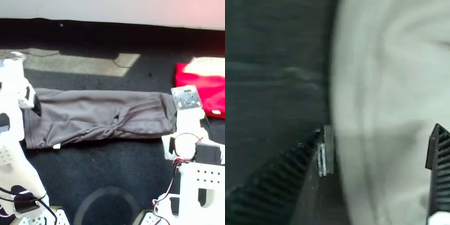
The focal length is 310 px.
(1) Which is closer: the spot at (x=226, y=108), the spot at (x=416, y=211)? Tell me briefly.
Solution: The spot at (x=226, y=108) is nearer.
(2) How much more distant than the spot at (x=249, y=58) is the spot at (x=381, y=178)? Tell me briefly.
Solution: Something like 3.1 centimetres.
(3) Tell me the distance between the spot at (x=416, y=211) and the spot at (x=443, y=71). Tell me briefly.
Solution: 7.4 centimetres or so.
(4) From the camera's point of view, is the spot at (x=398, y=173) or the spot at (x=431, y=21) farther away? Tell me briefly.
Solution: I'd go with the spot at (x=398, y=173).
